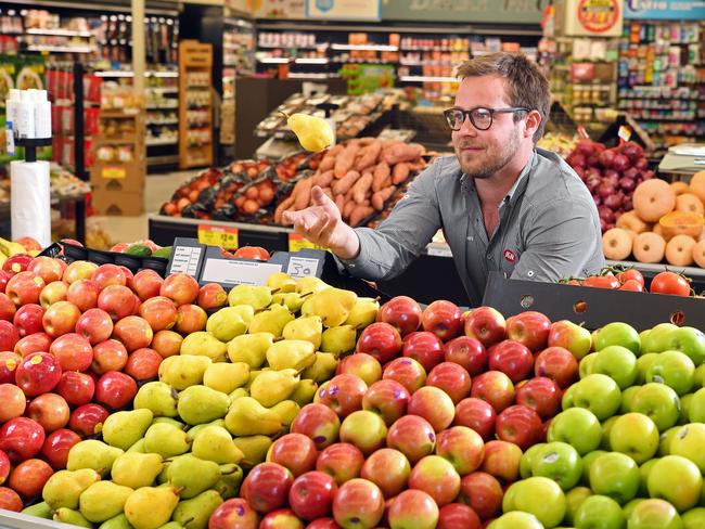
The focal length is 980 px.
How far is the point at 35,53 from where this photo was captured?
1325 cm

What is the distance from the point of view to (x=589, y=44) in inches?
440

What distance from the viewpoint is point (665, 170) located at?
505 cm

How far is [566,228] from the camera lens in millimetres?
2967

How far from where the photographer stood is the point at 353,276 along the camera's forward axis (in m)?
2.80

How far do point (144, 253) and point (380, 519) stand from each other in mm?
1606

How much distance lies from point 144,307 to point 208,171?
3675 mm

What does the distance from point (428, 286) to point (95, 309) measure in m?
2.44

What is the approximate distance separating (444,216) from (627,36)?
35.0 ft

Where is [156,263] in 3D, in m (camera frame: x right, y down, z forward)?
(-0.55, 0.00, 2.75)

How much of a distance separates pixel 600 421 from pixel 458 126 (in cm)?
145

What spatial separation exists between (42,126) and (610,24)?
758cm

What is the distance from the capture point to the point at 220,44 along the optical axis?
54.3 ft

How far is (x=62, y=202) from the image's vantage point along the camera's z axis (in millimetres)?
7309

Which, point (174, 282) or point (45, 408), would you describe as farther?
point (174, 282)

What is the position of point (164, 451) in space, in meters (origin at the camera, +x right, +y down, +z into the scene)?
(-0.36, 0.35, 1.85)

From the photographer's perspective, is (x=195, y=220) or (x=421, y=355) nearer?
(x=421, y=355)

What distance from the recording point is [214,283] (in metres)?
2.52

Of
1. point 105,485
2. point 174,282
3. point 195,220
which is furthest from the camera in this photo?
point 195,220

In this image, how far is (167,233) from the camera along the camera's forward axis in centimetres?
545

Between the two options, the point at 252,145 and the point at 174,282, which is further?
the point at 252,145

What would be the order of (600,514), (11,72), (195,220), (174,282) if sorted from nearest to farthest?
(600,514), (174,282), (195,220), (11,72)

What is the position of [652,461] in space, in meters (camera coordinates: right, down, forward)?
(0.48, 0.32, 1.57)
